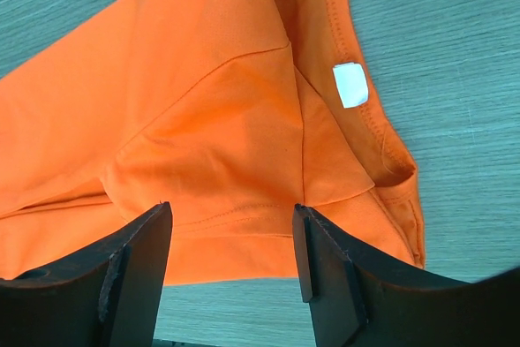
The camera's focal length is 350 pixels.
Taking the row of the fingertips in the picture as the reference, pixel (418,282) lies below it.
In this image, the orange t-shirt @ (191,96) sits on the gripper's left.
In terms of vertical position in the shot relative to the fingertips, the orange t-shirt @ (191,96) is further up.
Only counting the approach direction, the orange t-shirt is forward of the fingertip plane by 9 cm.
